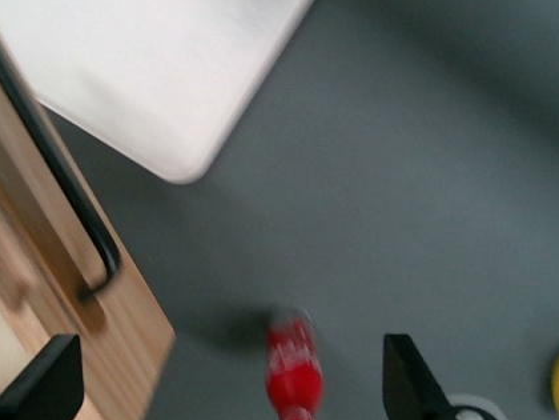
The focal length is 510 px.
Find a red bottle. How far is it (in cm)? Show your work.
Pixel: (293, 382)
Endpoints: (266, 386), (322, 386)
Apparent span = 322 - 266 = 56 px
Actual span: about 5.0 cm
Depth = focal length * actual span / apparent span = 510 * 5.0 / 56 = 45.5 cm
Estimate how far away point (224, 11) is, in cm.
51.9
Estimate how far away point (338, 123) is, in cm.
53.8
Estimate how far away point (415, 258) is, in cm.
56.2
